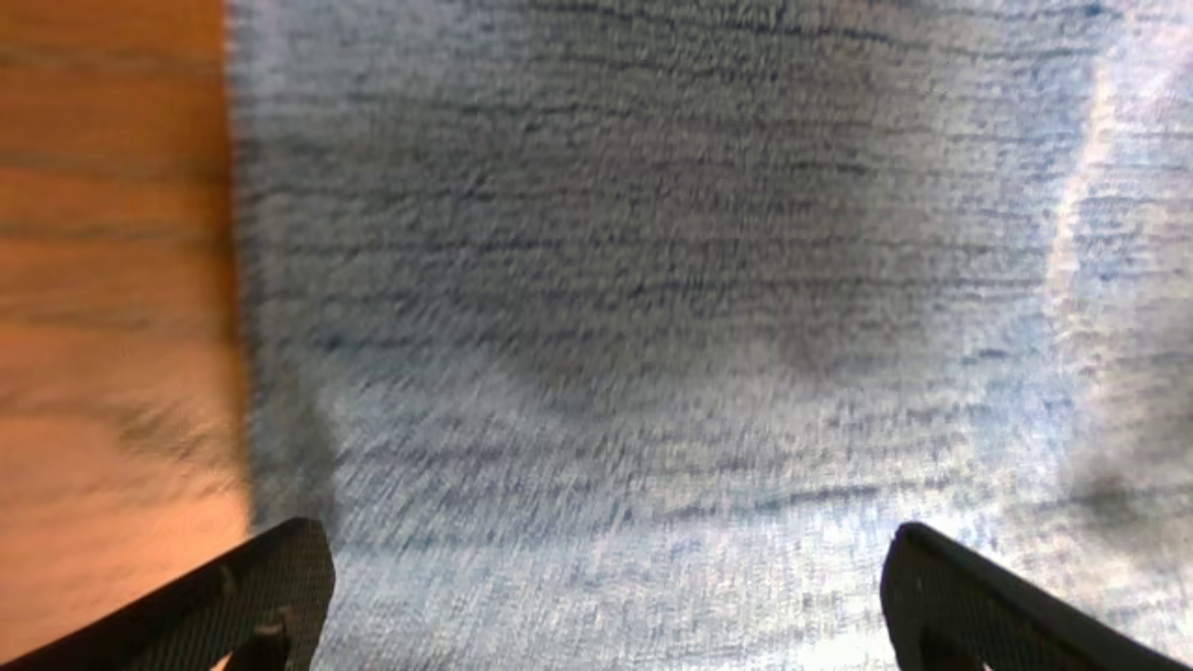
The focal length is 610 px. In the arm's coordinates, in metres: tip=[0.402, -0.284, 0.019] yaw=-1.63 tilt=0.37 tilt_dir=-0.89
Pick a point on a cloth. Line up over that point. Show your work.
Cloth: pixel (714, 267)
Spot straight below the gripper: (562, 484)
Error right in the image: about 0.029 m
Error up in the image: about 0.042 m
Image right, in the arm's axes = (cos(yaw), sin(yaw)) = (cos(-1.63), sin(-1.63)) = (-0.059, -0.998)
Image up, in the arm's axes = (-sin(yaw), cos(yaw)) = (0.998, -0.059)
Move = error right * image right + error up * image up = 0.029 * (-0.059, -0.998) + 0.042 * (0.998, -0.059) = (0.040, -0.031) m
Target = tip + move = (0.402, -0.284) + (0.040, -0.031) = (0.442, -0.315) m
Distance to move = sqrt(0.040^2 + (-0.031)^2) = 0.051 m
Lined up already (within 0.02 m)? 0.051 >= 0.02, so no
